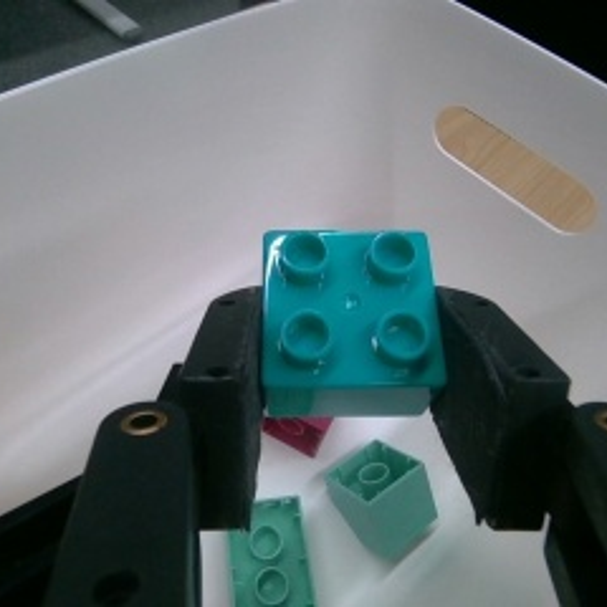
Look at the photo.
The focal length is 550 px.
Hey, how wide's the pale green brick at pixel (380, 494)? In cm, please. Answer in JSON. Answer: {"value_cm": 4.0}
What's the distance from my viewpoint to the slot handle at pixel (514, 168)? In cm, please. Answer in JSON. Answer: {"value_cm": 40.9}
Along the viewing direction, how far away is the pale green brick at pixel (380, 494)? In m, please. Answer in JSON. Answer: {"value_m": 0.217}
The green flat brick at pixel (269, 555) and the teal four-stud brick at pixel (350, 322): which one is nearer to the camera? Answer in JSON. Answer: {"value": "teal four-stud brick"}
